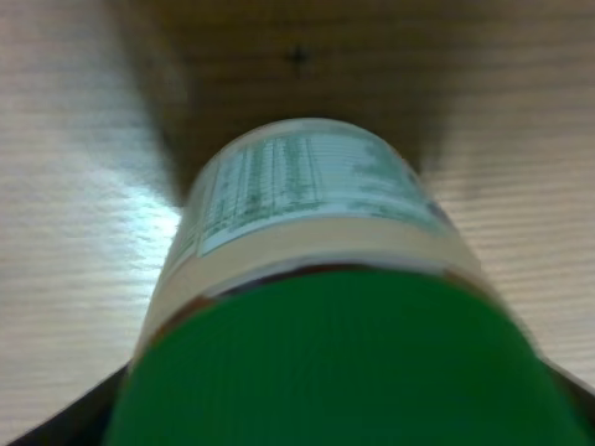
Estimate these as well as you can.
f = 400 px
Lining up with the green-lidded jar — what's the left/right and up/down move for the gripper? 2 mm to the right and 39 mm up
